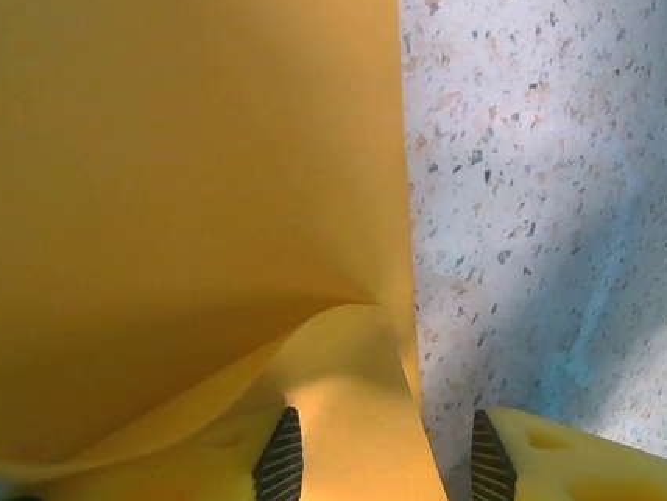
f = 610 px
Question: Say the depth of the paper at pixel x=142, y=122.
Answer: 6 centimeters

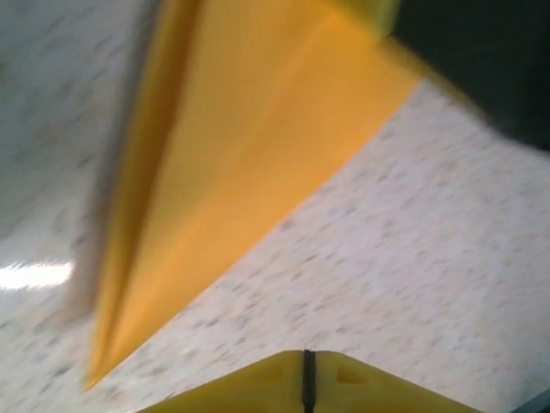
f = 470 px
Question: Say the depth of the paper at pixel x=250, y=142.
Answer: 14 centimeters

